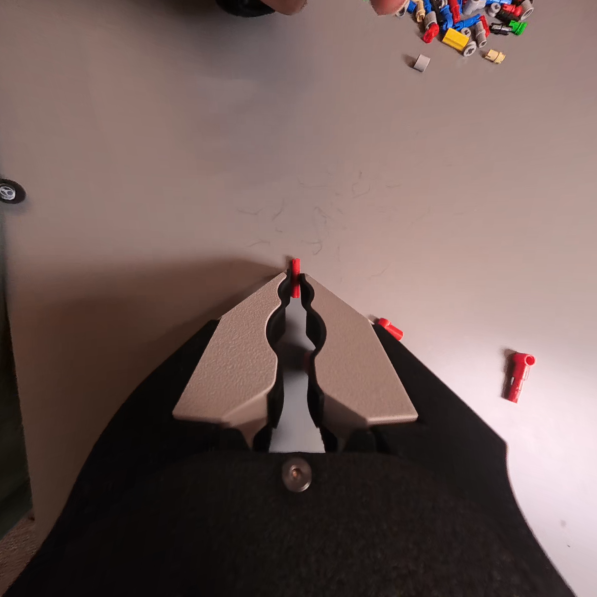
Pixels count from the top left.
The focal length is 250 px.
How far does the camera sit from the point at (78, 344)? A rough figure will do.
0.14 m
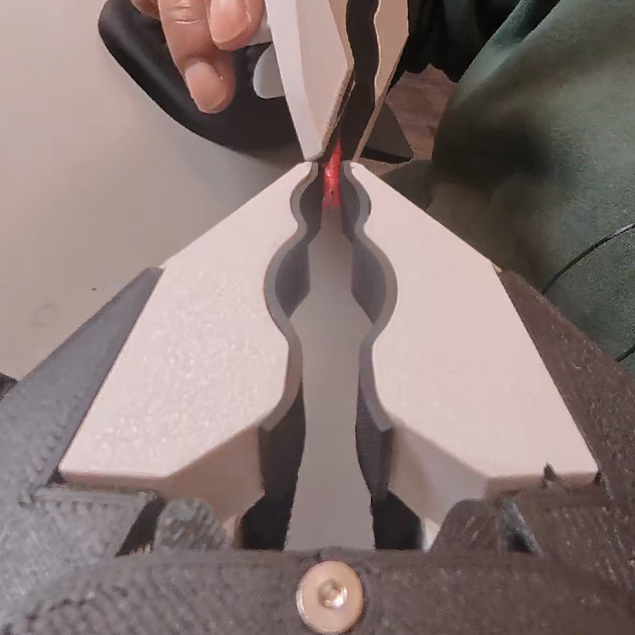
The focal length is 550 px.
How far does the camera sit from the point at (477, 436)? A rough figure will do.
0.07 m
